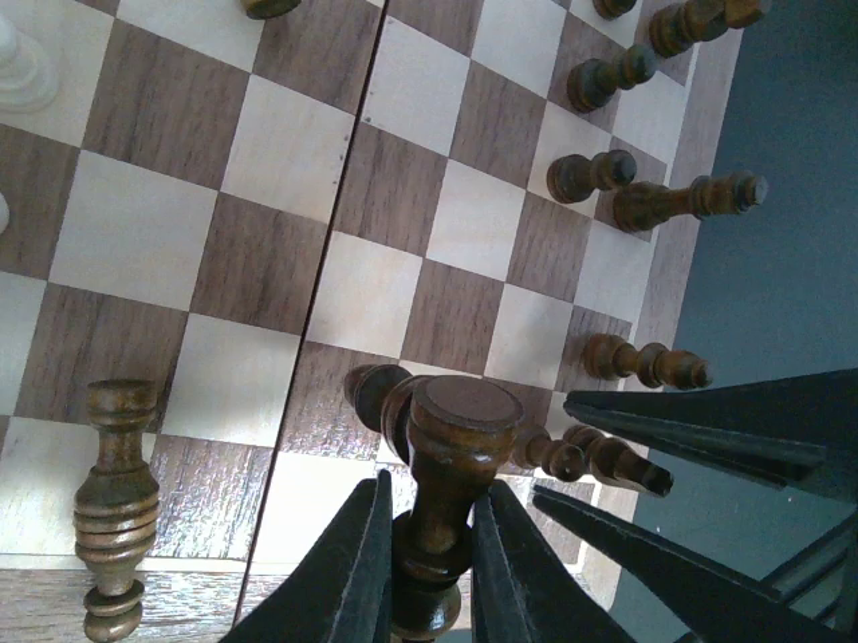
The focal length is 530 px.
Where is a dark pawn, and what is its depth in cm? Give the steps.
Location: (577, 174)
Opposite edges: (547, 185), (634, 163)
Apparent span = √((634 − 547)² + (185 − 163)²) = 90 px
Real span ≈ 2.8 cm
Distance from the camera = focal length × real span ÷ apparent span = 530 × 2.8 ÷ 90 = 16.5 cm
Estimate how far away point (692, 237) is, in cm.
20.7
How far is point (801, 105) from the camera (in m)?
0.270
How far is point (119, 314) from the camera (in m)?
0.122
